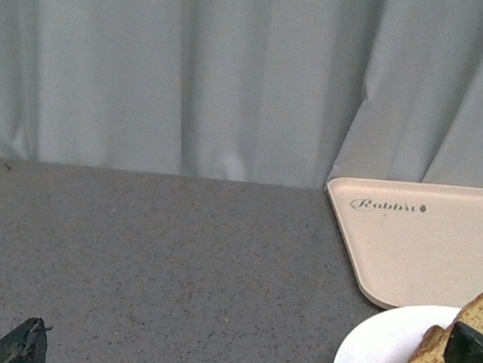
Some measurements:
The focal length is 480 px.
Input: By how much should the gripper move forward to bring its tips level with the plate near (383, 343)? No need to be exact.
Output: 0.21 m
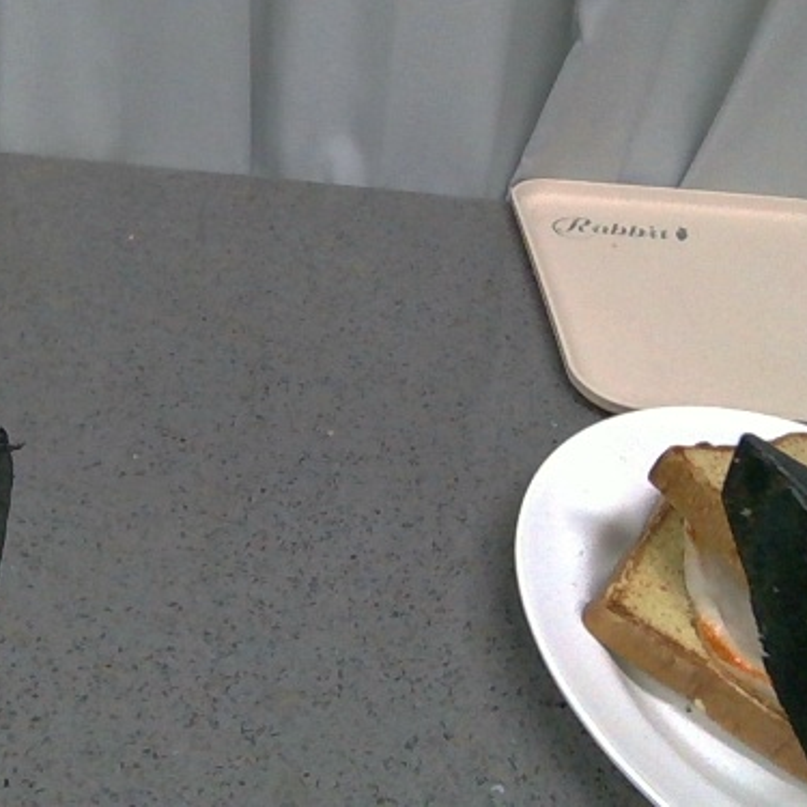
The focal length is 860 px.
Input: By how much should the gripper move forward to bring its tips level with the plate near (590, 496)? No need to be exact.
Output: 0.20 m
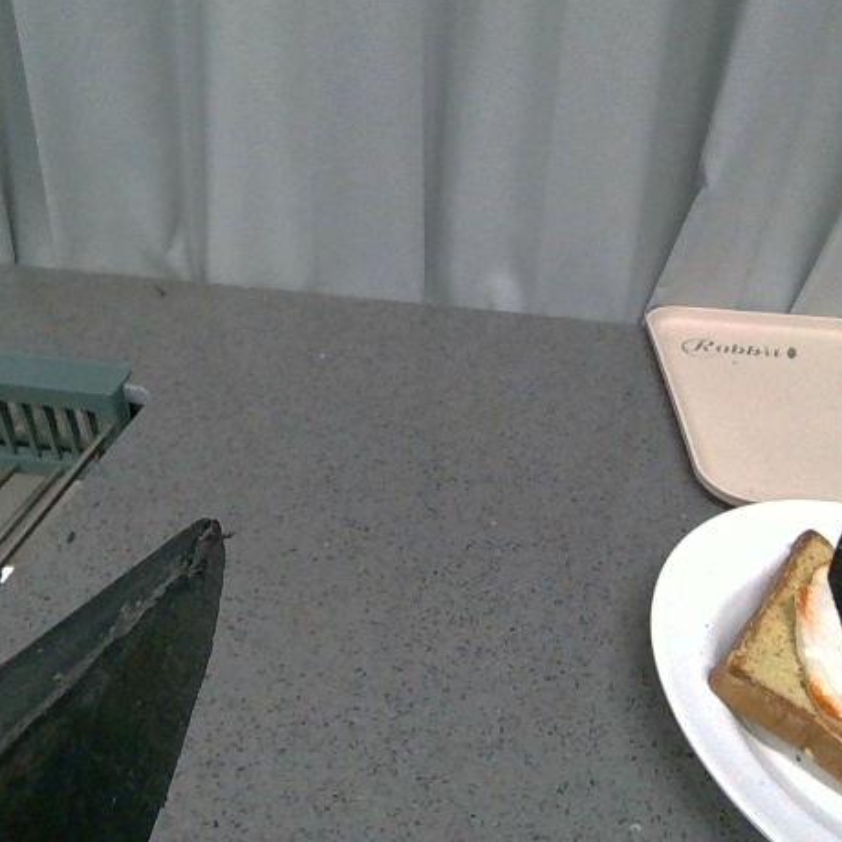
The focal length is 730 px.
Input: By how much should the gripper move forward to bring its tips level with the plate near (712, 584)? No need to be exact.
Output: 0.20 m
